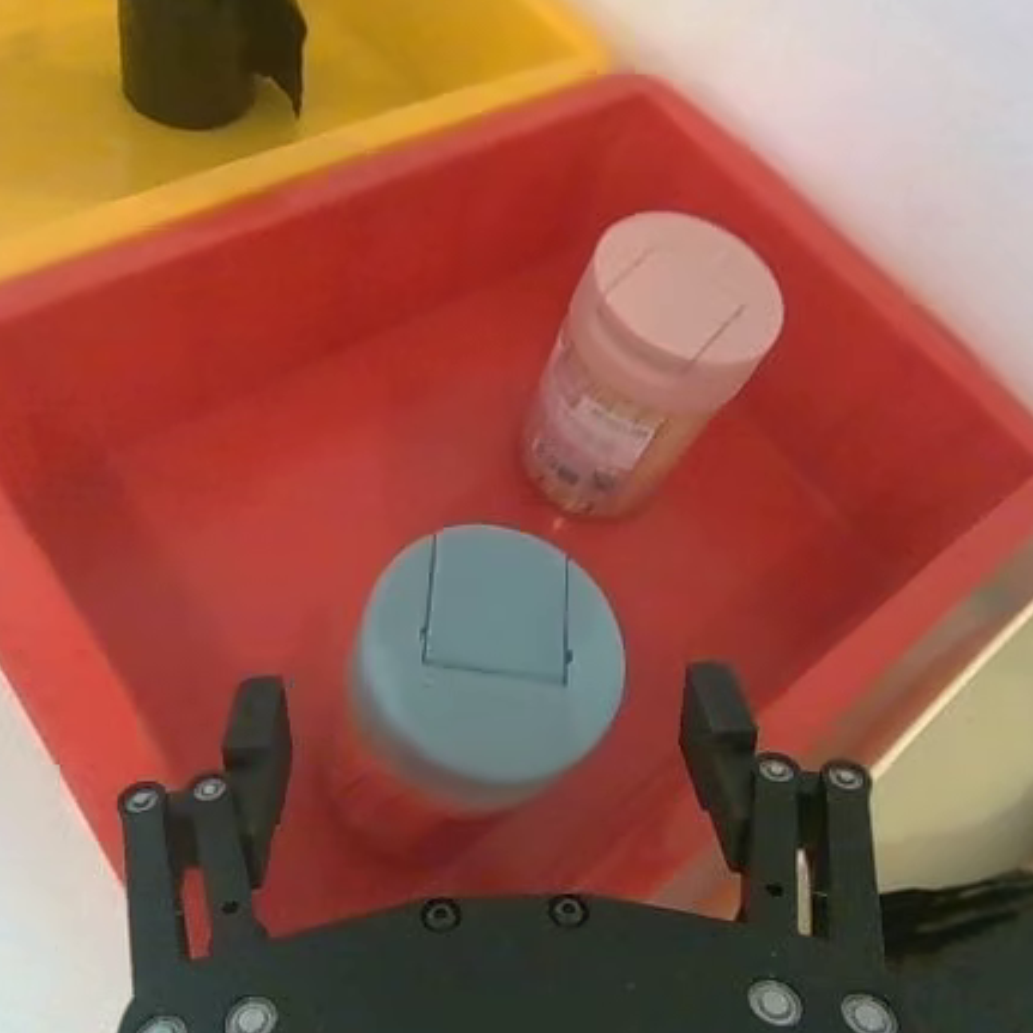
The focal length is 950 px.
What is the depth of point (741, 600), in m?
0.282
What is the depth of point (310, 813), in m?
0.233
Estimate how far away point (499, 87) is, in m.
0.277
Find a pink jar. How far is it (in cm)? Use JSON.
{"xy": [674, 317], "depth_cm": 22.5}
